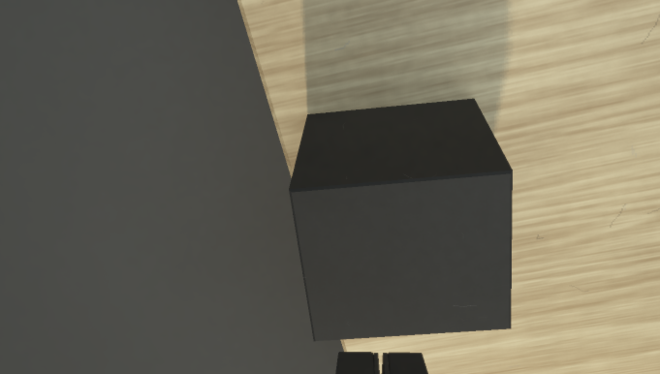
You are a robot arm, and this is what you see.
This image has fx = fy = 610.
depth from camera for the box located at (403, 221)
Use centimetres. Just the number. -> 19.5
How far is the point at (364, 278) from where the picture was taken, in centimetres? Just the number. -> 20.6
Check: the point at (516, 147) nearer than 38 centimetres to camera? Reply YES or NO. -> YES
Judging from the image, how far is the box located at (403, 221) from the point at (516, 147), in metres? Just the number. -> 0.090
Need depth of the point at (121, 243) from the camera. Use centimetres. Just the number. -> 105.8
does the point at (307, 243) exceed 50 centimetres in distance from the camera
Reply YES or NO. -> NO
